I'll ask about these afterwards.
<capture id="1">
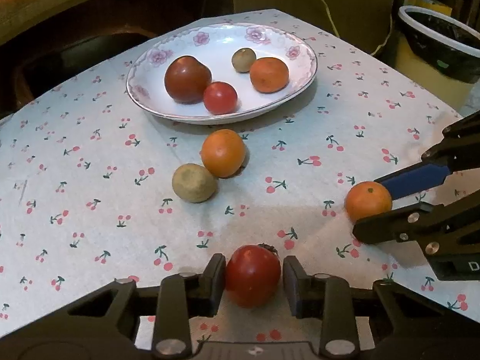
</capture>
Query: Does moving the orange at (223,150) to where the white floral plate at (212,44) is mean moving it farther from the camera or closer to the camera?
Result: farther
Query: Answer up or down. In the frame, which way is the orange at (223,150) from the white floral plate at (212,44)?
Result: down
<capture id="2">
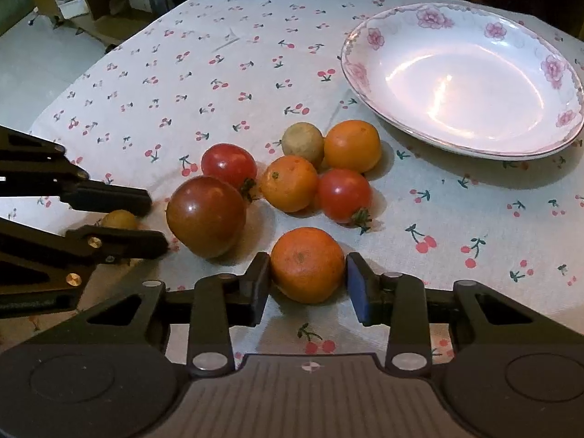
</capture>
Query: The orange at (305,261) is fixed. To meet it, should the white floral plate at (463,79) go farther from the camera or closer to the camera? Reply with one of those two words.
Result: closer
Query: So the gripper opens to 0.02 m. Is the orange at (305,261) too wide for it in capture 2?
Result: yep
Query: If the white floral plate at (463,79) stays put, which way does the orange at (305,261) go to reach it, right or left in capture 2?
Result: right
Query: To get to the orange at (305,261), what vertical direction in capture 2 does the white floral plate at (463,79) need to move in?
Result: down
